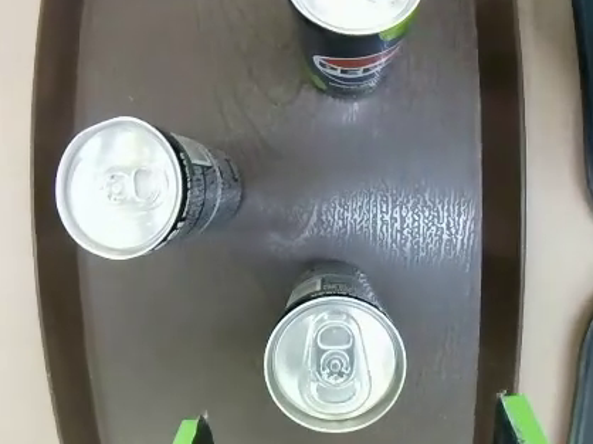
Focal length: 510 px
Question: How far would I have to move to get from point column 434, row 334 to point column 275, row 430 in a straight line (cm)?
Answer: Just about 11.6 cm.

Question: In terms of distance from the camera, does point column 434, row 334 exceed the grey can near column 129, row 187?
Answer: yes

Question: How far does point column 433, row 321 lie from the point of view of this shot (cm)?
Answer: 29.3 cm from the camera.

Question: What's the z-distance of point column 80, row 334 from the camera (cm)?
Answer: Roughly 30.9 cm.

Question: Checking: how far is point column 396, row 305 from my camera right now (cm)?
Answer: Around 29.4 cm.

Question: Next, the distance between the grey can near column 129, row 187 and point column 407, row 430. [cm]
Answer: I get 22.5 cm.

